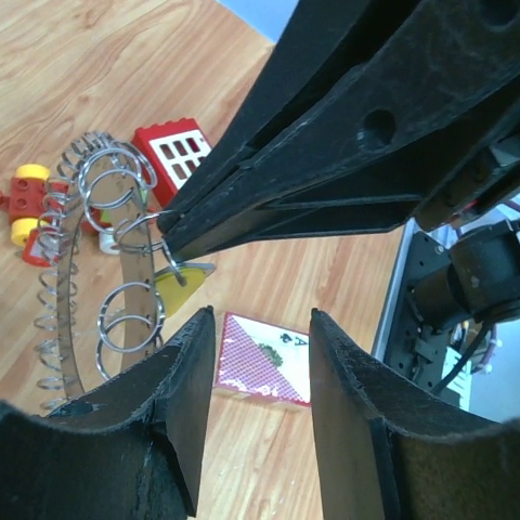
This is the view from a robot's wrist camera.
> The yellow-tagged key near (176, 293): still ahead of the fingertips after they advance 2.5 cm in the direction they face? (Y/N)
N
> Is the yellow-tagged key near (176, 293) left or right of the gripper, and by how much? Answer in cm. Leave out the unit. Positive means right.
-3.0
